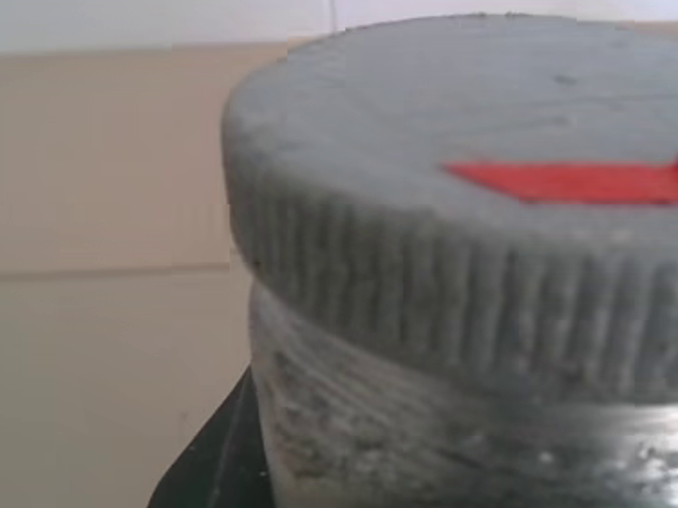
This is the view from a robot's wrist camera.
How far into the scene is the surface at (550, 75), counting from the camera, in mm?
Around 63 mm.
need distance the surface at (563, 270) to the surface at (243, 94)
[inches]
Around 1.2 in.
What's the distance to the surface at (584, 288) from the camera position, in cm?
Around 4.7 cm.
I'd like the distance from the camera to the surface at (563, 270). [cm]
Around 4.7 cm.
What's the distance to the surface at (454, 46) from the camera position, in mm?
Around 68 mm.
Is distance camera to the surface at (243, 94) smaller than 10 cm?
Yes.
